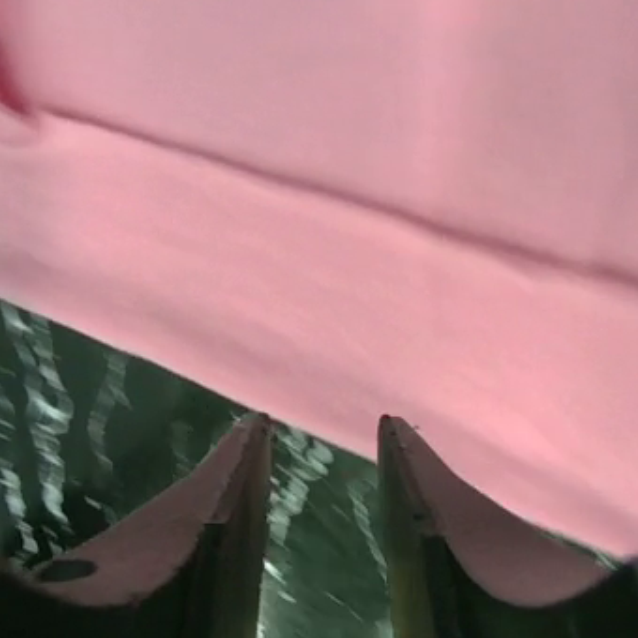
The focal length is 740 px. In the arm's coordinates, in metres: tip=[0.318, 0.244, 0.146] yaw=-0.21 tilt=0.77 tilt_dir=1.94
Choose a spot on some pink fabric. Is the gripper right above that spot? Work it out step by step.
Pink fabric: pixel (533, 167)
Spot straight below the gripper: (499, 307)
Gap right in the picture ≈ 0.010 m
Gap up in the picture ≈ 0.049 m
Picture right, in the arm's axes = (cos(yaw), sin(yaw)) = (cos(-0.21), sin(-0.21)) = (0.978, -0.208)
Picture up, in the arm's axes = (-sin(yaw), cos(yaw)) = (0.208, 0.978)
Move = gap right * picture right + gap up * picture up = 0.010 * (0.978, -0.208) + 0.049 * (0.208, 0.978) = (0.020, 0.046) m
Goal = tip + move = (0.318, 0.244) + (0.020, 0.046) = (0.338, 0.290) m
Distance to move = sqrt(0.020^2 + 0.046^2) = 0.050 m
Lined up (within 0.02 m)? 0.050 >= 0.02, so no
